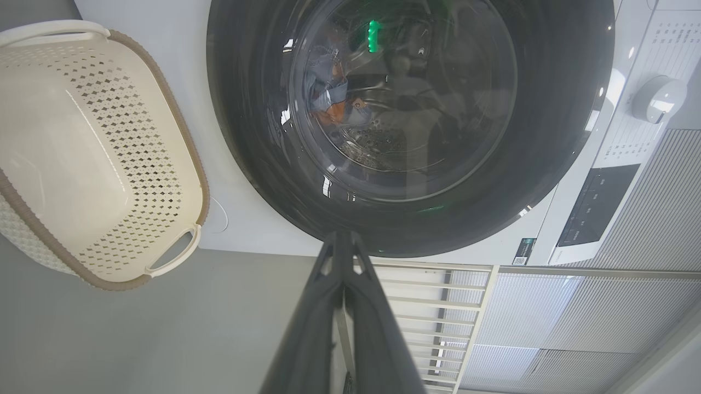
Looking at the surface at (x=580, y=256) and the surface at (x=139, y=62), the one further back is the surface at (x=580, y=256).
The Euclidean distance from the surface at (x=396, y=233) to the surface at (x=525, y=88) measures 25.6 cm.
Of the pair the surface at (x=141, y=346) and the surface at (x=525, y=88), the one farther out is the surface at (x=141, y=346).
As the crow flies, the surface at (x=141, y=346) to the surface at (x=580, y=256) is 79.4 cm.
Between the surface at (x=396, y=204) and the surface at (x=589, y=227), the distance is 32.1 cm.
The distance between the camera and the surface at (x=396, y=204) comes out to 42.3 cm.
